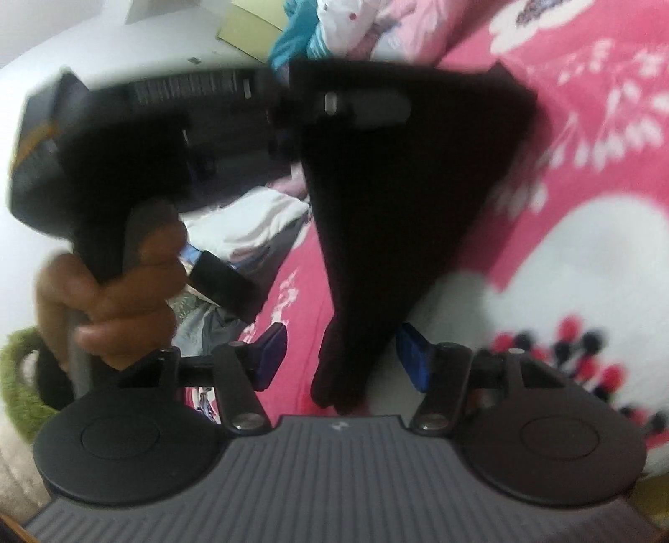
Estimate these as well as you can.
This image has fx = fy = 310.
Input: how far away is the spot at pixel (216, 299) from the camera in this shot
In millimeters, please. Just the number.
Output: 575
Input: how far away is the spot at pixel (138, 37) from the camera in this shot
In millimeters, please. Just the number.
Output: 1511
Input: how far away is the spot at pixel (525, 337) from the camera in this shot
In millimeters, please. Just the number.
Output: 122
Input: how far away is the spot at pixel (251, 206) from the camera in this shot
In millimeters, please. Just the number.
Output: 756
